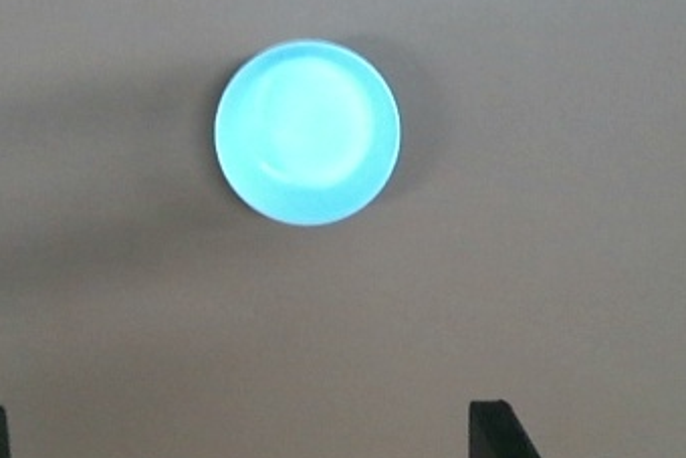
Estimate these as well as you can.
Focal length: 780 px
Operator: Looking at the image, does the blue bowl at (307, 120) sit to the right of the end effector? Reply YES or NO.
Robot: YES
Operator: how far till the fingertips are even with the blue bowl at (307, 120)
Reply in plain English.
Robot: To be level with the blue bowl at (307, 120), the gripper must still advance 0.386 m.
